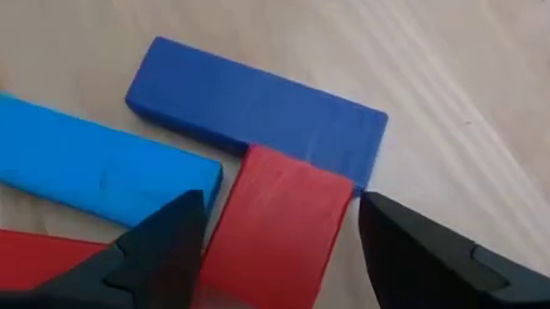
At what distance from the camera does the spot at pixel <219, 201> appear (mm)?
Approximately 119 mm
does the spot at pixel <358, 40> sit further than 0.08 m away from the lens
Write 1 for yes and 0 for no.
1
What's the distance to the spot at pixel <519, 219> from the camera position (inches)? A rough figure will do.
Approximately 5 in
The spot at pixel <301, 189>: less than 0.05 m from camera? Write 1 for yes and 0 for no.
0
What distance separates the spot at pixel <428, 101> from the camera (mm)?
Approximately 128 mm
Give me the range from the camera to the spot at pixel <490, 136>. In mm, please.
Approximately 127 mm
